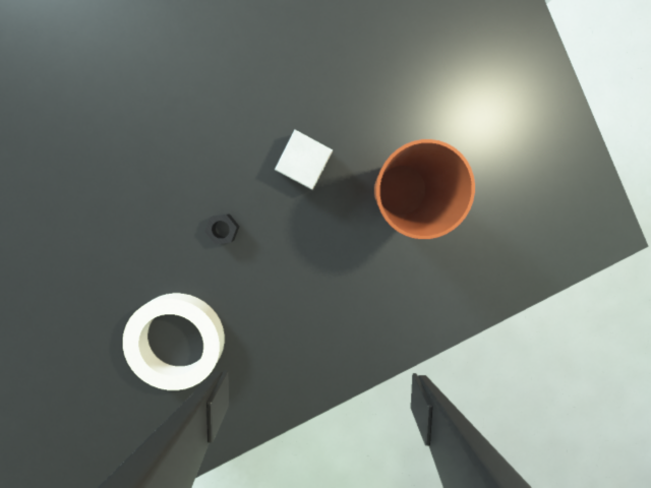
- please estimate depth for the nut near (214, 233)
A. 17.4 inches
B. 9.8 inches
- A
- I'd like to know which is nearer the camera: the block near (303, 160) or the surface at (280, 432).
A. the block near (303, 160)
B. the surface at (280, 432)
- A
- Depth-wise, which is further back, the surface at (41, 255) or the surface at (481, 420)?
A. the surface at (41, 255)
B. the surface at (481, 420)
- B
- I'd like the distance from the camera to the cup near (425, 189).
A. 5.8 inches
B. 12.1 inches
C. 17.5 inches
D. 8.4 inches
- C
